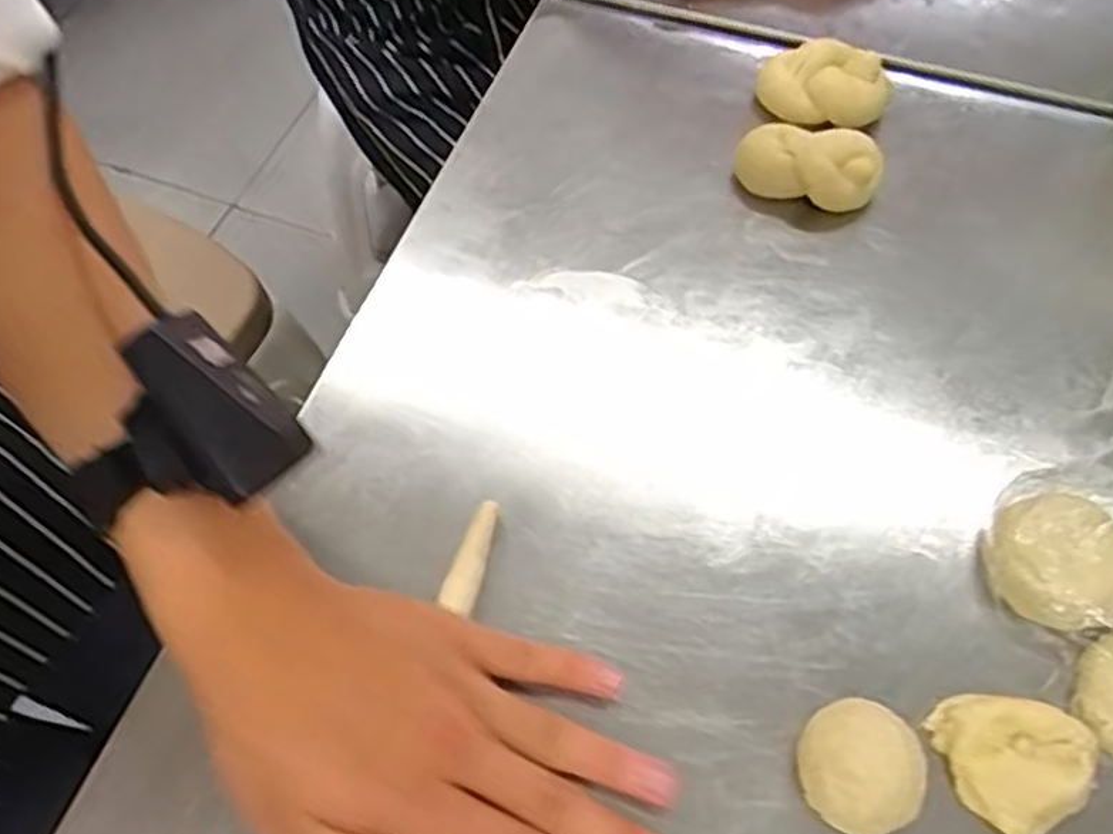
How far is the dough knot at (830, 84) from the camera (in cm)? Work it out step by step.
Edge pixels: (754, 84), (891, 87)
Actual size ~ 7.5 cm
Size in pixels = sqrt((891 - 754)**2 + (87 - 84)**2) = 137 px
Focal length ~ 920 px
Distance from the camera = focal length * actual size / size in pixels = 920 * 7.5 / 137 = 50.4 cm
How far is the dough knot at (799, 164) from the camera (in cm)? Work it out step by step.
Edge pixels: (732, 162), (882, 175)
Actual size ~ 7.8 cm
Size in pixels = sqrt((882 - 732)**2 + (175 - 162)**2) = 151 px
Distance from the camera = focal length * actual size / size in pixels = 920 * 7.8 / 151 = 47.5 cm
